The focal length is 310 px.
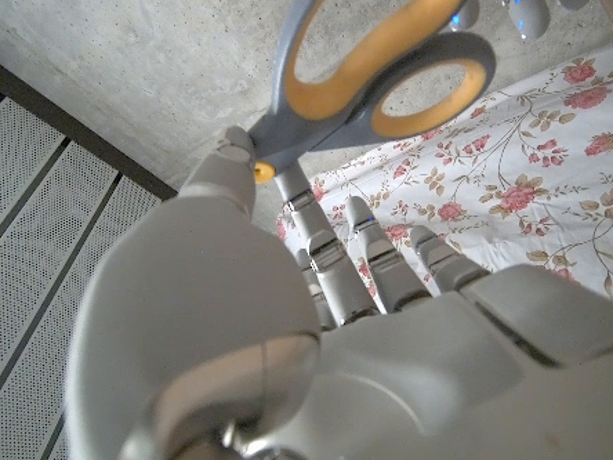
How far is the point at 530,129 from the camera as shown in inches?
24.61

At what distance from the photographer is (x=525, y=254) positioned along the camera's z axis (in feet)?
1.70

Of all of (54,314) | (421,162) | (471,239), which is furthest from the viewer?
(54,314)

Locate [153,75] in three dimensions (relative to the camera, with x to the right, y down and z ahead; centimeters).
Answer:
(-50.3, -46.9, 104.7)

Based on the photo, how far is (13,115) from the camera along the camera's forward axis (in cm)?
113.3

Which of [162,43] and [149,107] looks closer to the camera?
[162,43]

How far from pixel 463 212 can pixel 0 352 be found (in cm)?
132.7

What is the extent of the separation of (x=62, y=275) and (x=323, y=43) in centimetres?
111.9

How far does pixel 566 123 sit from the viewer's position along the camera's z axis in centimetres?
58.3

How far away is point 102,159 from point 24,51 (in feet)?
1.25

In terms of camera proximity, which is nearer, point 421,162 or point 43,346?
point 421,162

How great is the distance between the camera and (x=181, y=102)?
1.11 meters

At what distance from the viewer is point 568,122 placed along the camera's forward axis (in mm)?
582

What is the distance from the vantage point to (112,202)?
1.30 m

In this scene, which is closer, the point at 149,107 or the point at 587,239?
the point at 587,239

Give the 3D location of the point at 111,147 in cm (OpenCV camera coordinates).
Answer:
(-83.9, -32.7, 136.4)

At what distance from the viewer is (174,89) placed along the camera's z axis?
1076 millimetres

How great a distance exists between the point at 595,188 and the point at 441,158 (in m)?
0.31

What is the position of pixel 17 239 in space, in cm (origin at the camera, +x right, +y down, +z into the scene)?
(-94.9, 3.0, 104.3)

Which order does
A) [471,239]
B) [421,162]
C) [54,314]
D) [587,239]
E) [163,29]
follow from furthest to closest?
[54,314]
[163,29]
[421,162]
[471,239]
[587,239]

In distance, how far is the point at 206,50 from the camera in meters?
0.94

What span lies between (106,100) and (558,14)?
54.72 inches

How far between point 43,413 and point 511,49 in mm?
1619
